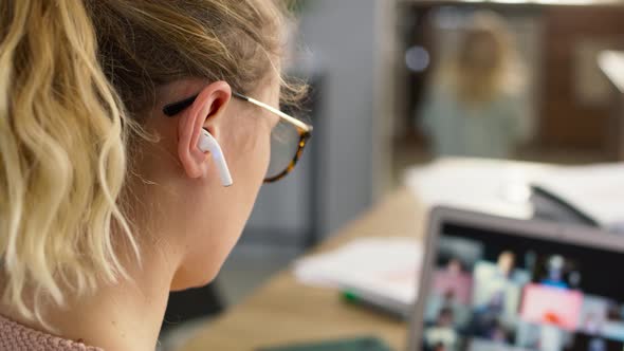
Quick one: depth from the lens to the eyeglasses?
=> roughly 86.2 cm
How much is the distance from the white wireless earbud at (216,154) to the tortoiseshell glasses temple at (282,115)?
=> roughly 5.9 cm
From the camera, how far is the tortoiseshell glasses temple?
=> roughly 80.0 cm
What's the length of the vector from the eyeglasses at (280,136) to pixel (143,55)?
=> roughly 14.0 cm
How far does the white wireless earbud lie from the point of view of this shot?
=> roughly 76.5 cm
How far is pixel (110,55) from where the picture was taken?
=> roughly 75.7 cm
